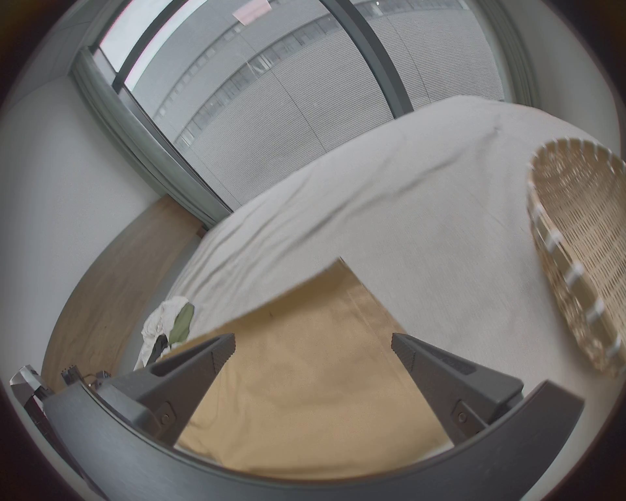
[request] Ranking pixel <249, 325> and pixel <408, 261> by distance from the camera, which comes out farther?
[reply] pixel <249, 325>
[request] For this image, determine the depth of pixel <259, 138>. Report lengths in cm.
[reply] 90.9
[request] Pixel <198, 245> or pixel <234, 304>, which one's closer?
[reply] pixel <234, 304>
[request] Guess how far pixel <374, 342> is from the lens. Report lengths in cm.
[reply] 15.0
[request] What's the spatial distance between pixel <357, 217> and pixel <374, 342> (cm)?
[reply] 22.1
[request] I'd like to know the distance between pixel <249, 325> and pixel <198, 245>. Report lengths in cm.
[reply] 116.9
